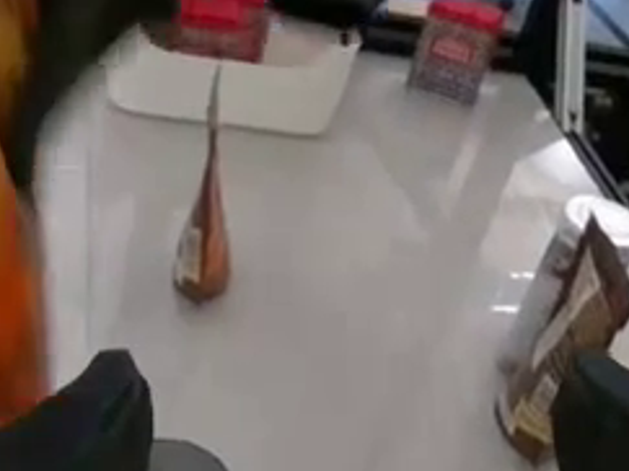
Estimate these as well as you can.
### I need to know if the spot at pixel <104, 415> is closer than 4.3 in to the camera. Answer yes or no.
yes

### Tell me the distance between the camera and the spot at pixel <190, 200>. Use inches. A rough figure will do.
23 in

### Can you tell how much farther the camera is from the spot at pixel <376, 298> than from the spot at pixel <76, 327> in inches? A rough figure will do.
3 in

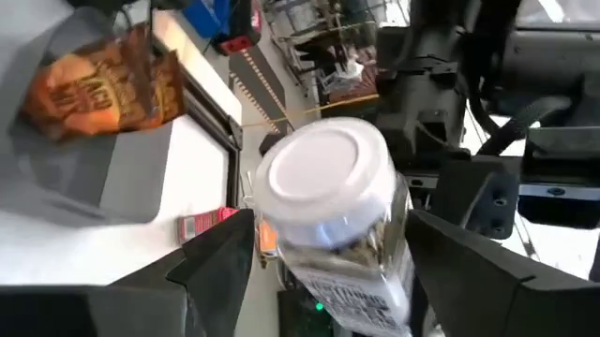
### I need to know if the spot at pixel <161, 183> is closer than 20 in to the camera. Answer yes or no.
yes

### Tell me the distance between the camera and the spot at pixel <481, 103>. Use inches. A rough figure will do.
8 in

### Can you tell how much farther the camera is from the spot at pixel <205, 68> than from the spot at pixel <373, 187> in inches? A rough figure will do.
22 in

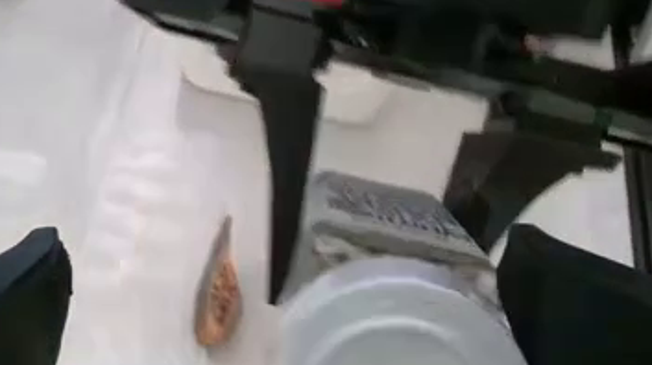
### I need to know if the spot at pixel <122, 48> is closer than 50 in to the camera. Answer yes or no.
yes

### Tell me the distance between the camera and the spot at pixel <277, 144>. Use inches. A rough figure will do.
7 in

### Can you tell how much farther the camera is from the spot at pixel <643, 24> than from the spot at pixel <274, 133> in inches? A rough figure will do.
17 in

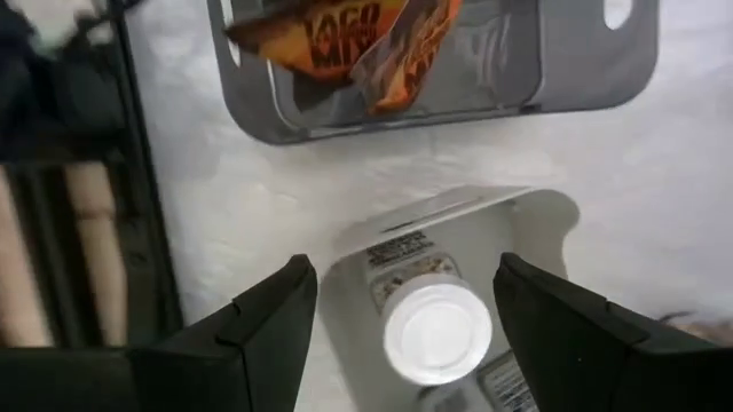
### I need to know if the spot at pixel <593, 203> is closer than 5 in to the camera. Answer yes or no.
no

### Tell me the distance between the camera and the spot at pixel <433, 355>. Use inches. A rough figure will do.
6 in

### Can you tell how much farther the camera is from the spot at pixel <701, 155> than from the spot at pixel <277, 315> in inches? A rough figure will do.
8 in

